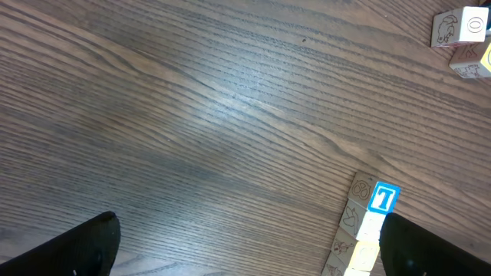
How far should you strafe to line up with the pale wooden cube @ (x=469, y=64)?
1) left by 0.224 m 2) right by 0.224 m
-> 2
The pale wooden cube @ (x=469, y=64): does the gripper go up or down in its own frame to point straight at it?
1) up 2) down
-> 1
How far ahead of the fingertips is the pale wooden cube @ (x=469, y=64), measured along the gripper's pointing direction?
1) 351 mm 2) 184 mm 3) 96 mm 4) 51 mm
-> 2
